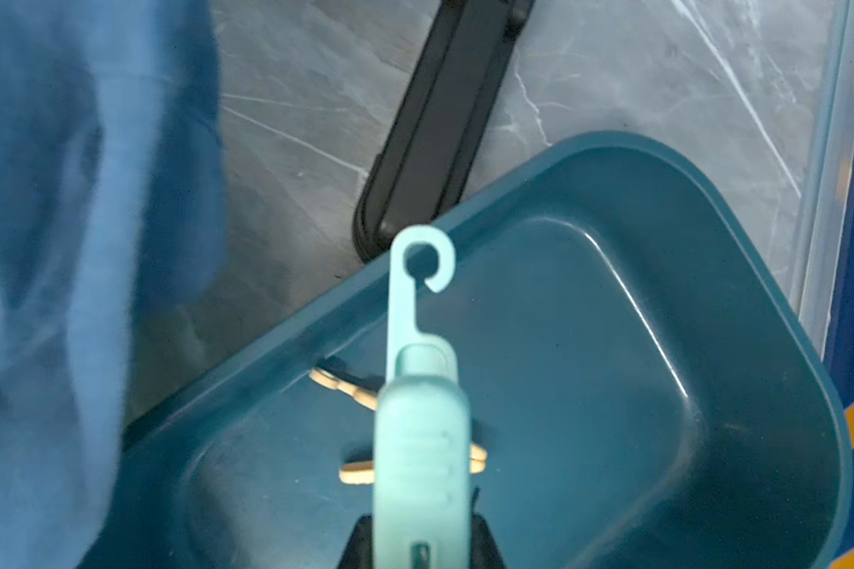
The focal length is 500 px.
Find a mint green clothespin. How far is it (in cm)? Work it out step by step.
Location: (424, 408)
Endpoints: (374, 469), (467, 469)
Size in pixels = 467 - 374 = 93 px
Physical size: about 1.3 cm
Depth = focal length * physical size / size in pixels = 500 * 1.3 / 93 = 7.0 cm
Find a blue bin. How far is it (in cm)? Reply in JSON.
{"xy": [657, 411], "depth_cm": 23.4}
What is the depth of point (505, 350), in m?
0.23
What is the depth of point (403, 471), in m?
0.07
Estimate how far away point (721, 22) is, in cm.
27.7
